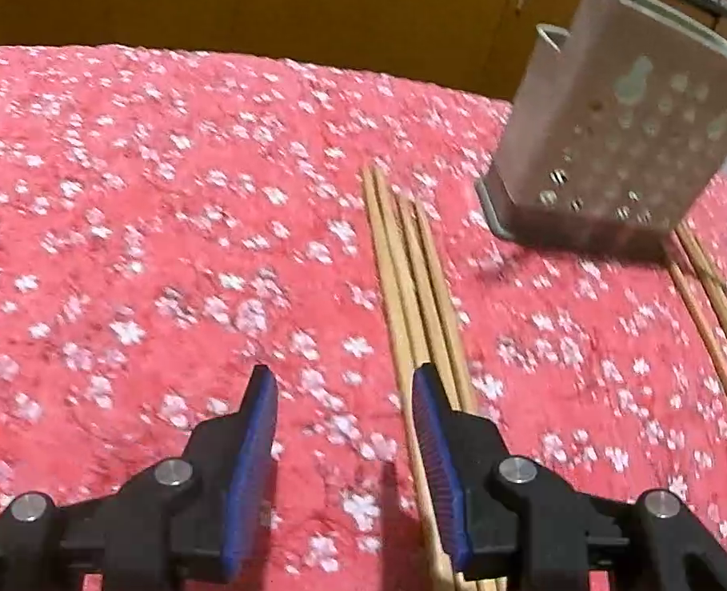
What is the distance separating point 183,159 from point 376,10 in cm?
117.5

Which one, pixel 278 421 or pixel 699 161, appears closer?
pixel 278 421

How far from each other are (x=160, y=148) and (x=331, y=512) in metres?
0.209

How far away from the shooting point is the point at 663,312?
0.251 metres

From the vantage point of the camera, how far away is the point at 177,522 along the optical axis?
2.77 inches

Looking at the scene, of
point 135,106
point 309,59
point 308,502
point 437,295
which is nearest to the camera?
point 308,502

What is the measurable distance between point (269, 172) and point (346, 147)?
0.055 m

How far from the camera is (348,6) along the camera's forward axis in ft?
3.819

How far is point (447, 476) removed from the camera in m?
0.086

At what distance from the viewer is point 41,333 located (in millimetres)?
164

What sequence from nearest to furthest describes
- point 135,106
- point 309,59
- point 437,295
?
1. point 437,295
2. point 135,106
3. point 309,59

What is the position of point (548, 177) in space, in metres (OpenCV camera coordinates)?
(0.094, -0.058, 0.232)

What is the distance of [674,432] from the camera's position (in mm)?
197

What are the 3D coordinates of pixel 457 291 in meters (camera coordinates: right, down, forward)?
(0.044, -0.002, 0.227)

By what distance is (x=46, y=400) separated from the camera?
14.8 centimetres

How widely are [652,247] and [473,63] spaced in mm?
1251

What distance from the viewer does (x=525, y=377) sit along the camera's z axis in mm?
202

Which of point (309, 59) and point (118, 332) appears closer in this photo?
point (118, 332)

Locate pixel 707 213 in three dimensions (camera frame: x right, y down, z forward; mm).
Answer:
(306, -66, 354)

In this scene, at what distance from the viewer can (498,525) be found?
7.3 cm

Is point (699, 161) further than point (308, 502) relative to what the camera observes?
Yes

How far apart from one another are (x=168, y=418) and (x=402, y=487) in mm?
85

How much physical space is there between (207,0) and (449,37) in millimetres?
692
